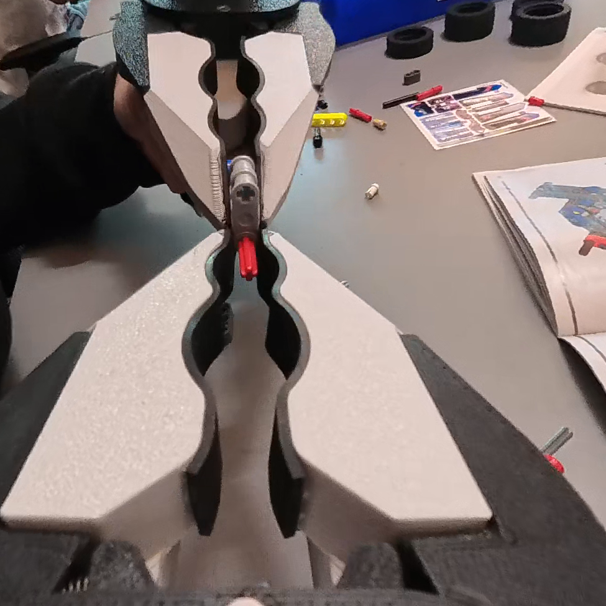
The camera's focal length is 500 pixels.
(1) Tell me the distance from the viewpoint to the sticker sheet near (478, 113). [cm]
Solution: 39.0 centimeters
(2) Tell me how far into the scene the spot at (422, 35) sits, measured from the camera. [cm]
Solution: 48.3 centimeters
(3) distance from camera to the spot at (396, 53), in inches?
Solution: 18.7 inches
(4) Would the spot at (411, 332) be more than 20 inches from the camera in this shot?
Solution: No
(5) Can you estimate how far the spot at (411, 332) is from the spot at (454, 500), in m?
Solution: 0.188 meters
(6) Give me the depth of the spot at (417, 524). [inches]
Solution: 2.6 inches
